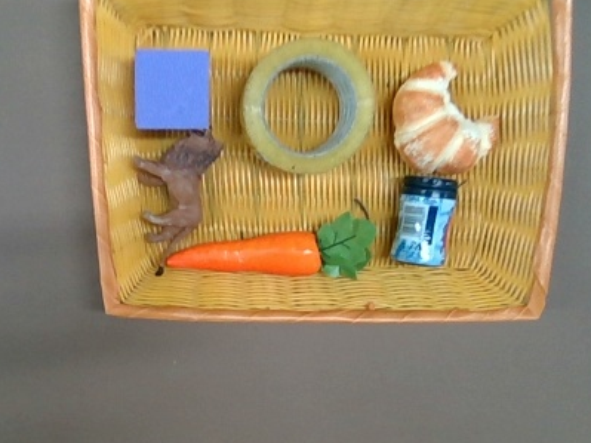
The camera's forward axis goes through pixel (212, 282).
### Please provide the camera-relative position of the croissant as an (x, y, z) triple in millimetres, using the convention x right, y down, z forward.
(191, -121, 483)

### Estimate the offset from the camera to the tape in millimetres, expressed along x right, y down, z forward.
(90, -184, 466)

